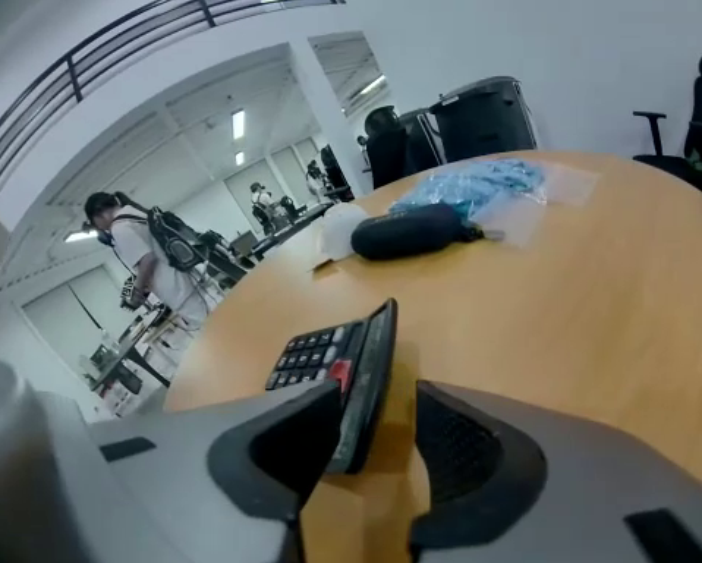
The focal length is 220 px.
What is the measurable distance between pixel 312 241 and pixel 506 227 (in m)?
0.46

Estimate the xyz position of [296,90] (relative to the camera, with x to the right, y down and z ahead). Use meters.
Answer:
(-1.036, -3.245, 3.055)

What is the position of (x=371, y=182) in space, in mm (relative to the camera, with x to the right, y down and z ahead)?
(206, -1076, 2262)

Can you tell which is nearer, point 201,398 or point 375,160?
point 201,398

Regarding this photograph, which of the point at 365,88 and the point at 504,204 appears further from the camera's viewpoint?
the point at 365,88

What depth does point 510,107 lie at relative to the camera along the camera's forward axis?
875 mm

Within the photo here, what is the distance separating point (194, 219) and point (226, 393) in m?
5.54

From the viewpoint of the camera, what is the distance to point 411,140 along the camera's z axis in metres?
1.67

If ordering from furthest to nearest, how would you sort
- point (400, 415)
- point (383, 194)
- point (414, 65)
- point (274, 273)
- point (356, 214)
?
point (414, 65), point (383, 194), point (274, 273), point (356, 214), point (400, 415)

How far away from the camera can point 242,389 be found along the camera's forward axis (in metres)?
0.23

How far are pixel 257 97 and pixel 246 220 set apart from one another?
2747 mm

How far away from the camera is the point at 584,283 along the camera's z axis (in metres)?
0.12

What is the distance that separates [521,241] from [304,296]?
0.972 ft

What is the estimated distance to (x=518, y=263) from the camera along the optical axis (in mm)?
174

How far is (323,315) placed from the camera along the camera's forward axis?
10.52 inches

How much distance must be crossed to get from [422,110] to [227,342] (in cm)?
217.6

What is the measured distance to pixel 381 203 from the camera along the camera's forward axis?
57.5cm

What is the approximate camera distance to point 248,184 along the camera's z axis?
15.333 feet

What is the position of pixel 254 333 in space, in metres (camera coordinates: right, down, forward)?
(-0.144, 0.077, 0.319)

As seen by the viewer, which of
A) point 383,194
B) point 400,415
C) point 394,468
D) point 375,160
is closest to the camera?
point 394,468

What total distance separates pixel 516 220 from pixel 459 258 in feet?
0.31

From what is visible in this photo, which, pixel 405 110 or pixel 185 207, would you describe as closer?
pixel 405 110

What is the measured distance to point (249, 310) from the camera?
403 millimetres
